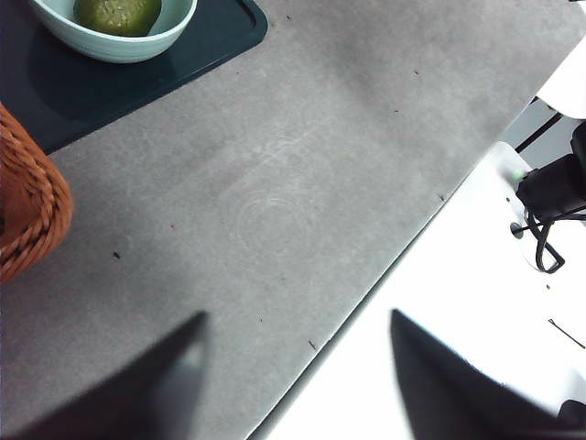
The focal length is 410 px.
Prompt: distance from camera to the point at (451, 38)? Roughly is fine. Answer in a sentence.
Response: The estimated depth of the point at (451, 38) from the camera is 55 centimeters.

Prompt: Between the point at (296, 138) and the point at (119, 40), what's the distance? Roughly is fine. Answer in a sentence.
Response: In the real scene, the point at (296, 138) and the point at (119, 40) are separated by 16 centimeters, point to point.

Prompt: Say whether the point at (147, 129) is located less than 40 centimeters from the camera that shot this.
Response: Yes

